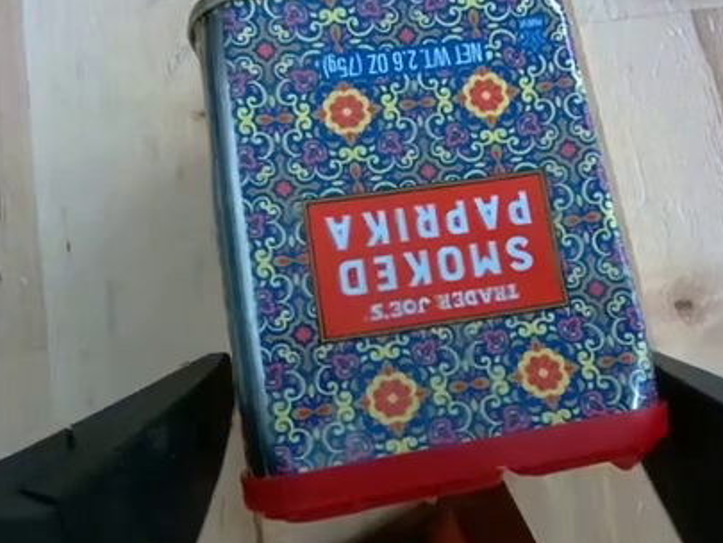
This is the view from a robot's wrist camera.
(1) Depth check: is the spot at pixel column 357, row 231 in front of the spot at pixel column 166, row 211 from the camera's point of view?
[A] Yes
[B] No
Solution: A
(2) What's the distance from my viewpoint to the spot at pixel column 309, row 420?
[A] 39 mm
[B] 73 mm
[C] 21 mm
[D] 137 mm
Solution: B
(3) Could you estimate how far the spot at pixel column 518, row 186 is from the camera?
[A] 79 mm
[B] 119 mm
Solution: A
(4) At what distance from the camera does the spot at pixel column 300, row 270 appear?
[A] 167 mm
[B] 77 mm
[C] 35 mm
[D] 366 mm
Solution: B
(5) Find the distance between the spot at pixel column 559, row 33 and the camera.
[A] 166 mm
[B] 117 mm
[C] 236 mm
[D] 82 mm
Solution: D
